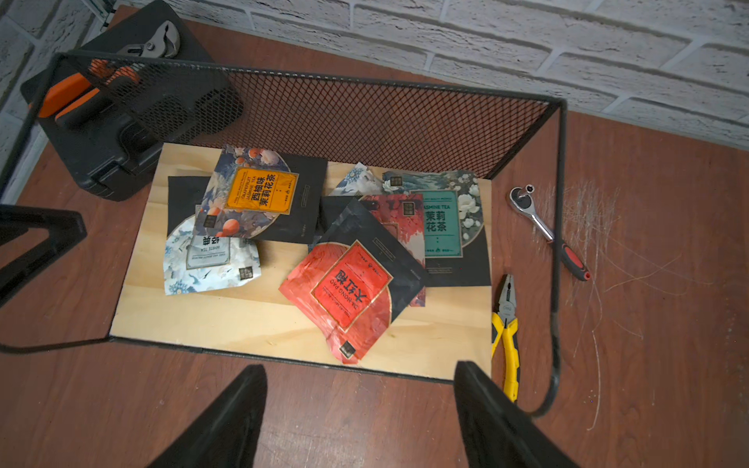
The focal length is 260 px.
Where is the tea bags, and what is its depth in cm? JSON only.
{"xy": [260, 194], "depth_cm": 21.8}
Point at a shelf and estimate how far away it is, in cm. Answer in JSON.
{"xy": [202, 316], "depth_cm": 20.7}
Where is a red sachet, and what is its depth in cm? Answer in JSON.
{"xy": [344, 292], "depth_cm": 20.0}
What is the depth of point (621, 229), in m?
0.405
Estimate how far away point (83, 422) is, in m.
0.331
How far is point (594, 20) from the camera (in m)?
0.323
